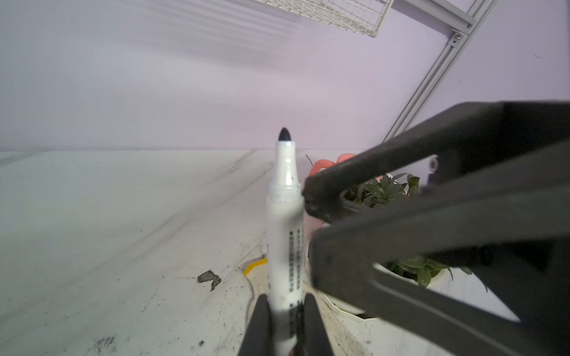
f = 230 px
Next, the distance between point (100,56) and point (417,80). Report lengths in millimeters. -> 715 millimeters
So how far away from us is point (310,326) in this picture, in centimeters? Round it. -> 7 centimeters
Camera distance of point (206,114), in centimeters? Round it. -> 45 centimeters
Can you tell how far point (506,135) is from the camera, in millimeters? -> 83 millimeters
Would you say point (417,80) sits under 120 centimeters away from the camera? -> yes
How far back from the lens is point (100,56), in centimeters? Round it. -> 33 centimeters
